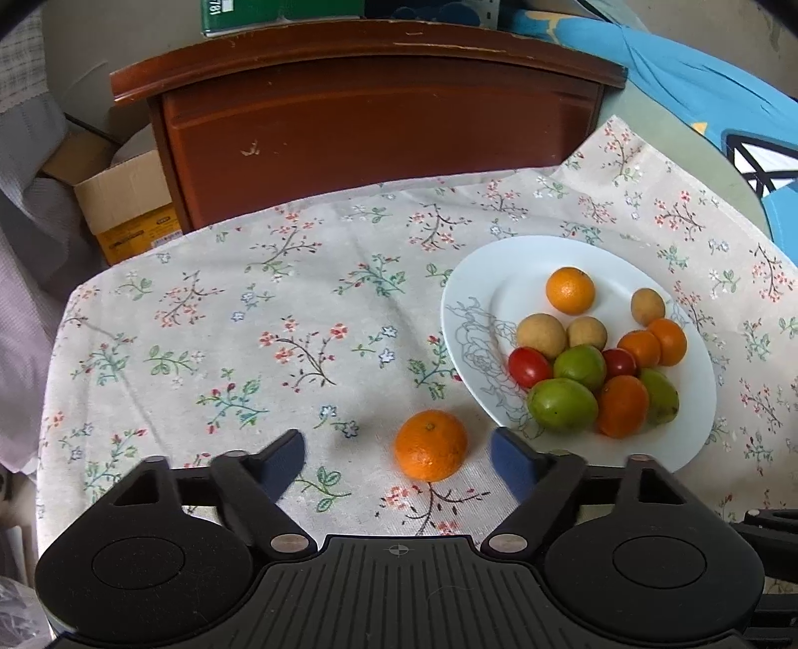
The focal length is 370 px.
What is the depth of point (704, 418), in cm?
17.5
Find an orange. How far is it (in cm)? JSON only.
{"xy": [430, 445], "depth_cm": 15.8}
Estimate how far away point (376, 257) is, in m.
0.273
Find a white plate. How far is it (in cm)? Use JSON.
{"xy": [497, 285], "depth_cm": 24.8}
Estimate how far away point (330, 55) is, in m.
0.201
